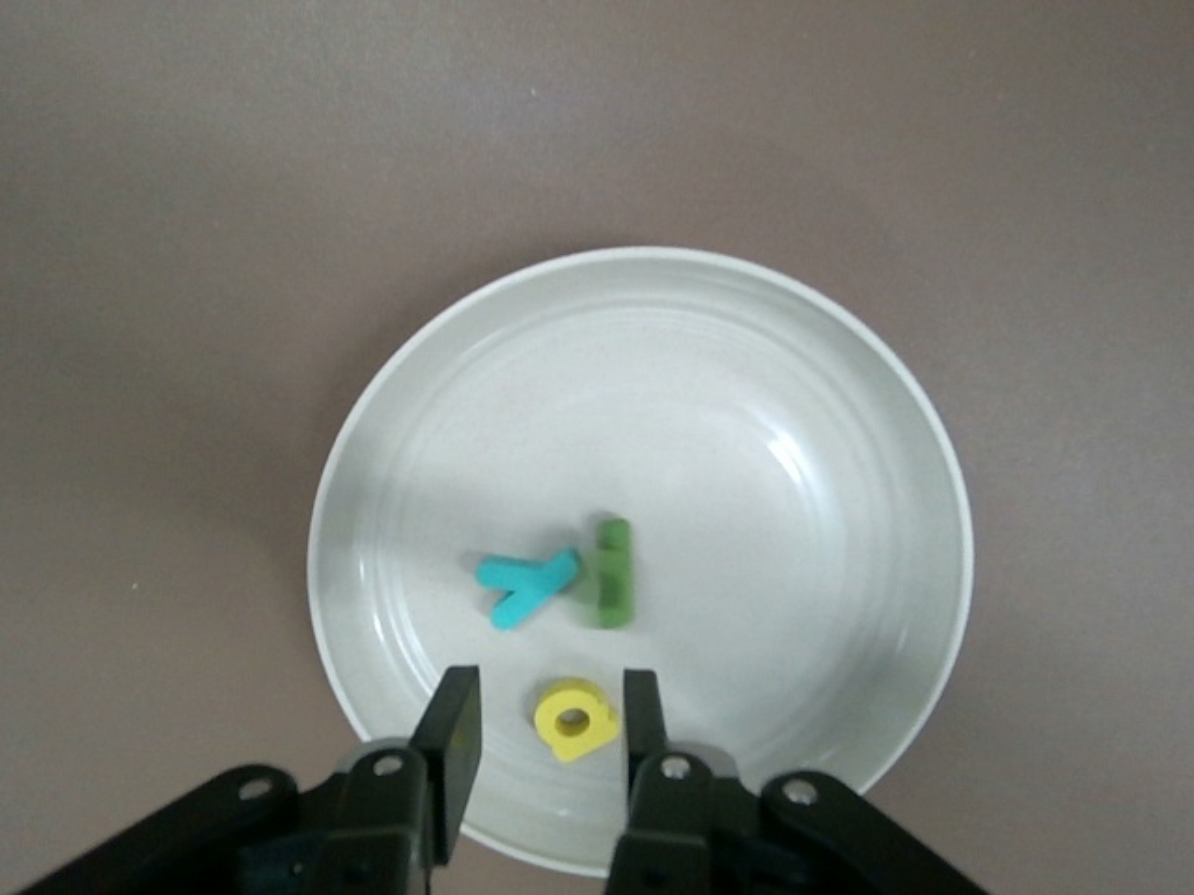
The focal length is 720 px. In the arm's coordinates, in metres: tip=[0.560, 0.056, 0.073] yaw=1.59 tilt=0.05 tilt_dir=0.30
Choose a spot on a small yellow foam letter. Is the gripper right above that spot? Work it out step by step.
Small yellow foam letter: at (573, 720)
Spot straight below the gripper: (563, 594)
Error right in the image ≈ 0.002 m
Error up in the image ≈ -0.045 m
Image right, in the arm's axes = (cos(yaw), sin(yaw)) = (cos(1.59), sin(1.59)) = (-0.019, 1.000)
Image up, in the arm's axes = (-sin(yaw), cos(yaw)) = (-1.000, -0.019)
Move = error right · image right + error up · image up = 0.002 · (-0.019, 1.000) + (-0.045) · (-1.000, -0.019) = (0.045, 0.003) m
Target = tip + move = (0.560, 0.056) + (0.045, 0.003) = (0.605, 0.059) m
Length of the move = √(0.045² + 0.003²) = 0.045 m
Lined up (within 0.02 m)? 0.045 ≥ 0.02, so no
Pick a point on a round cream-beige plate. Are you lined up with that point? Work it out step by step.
Round cream-beige plate: at (842, 468)
Spot straight below the gripper: (563, 594)
Error right in the image ≈ 0.088 m
Error up in the image ≈ 0.042 m
Image right, in the arm's axes = (cos(yaw), sin(yaw)) = (cos(1.59), sin(1.59)) = (-0.019, 1.000)
Image up, in the arm's axes = (-sin(yaw), cos(yaw)) = (-1.000, -0.019)
Move = error right · image right + error up · image up = 0.088 · (-0.019, 1.000) + 0.042 · (-1.000, -0.019) = (-0.044, 0.087) m
Target = tip + move = (0.560, 0.056) + (-0.044, 0.087) = (0.516, 0.143) m
Length of the move = √((-0.044)² + 0.087²) = 0.097 m
Lined up (within 0.02 m)? 0.097 ≥ 0.02, so no
